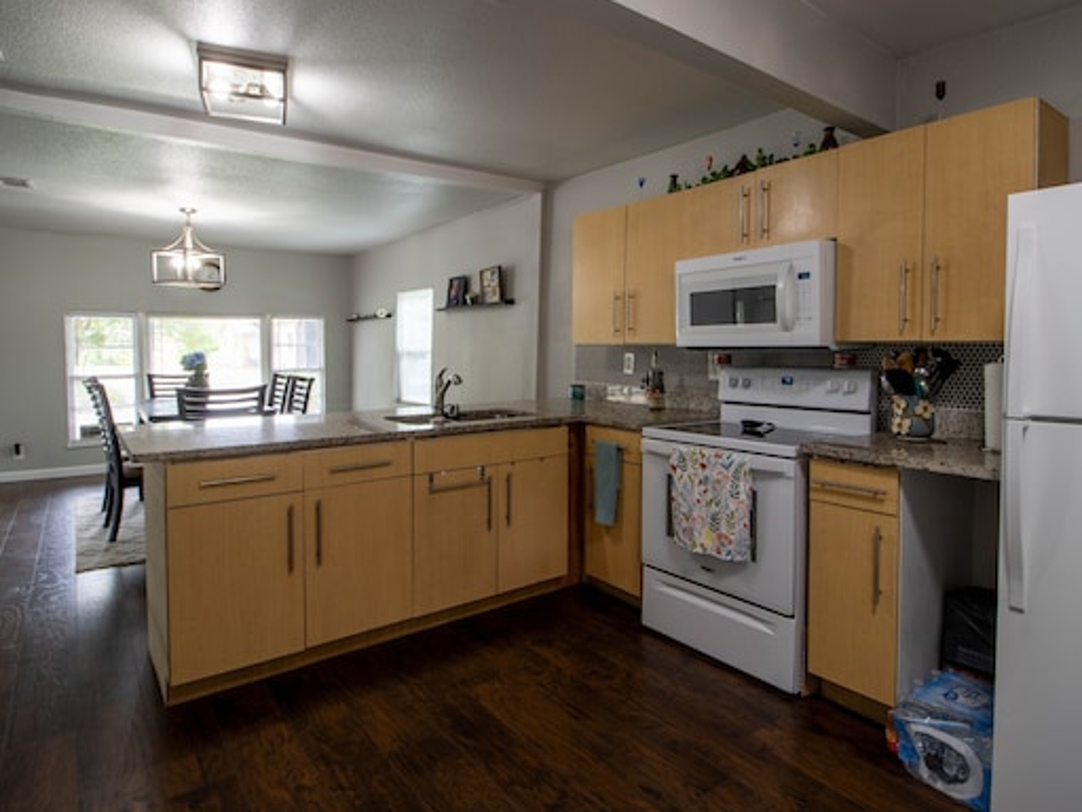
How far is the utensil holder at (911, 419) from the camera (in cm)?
240.8
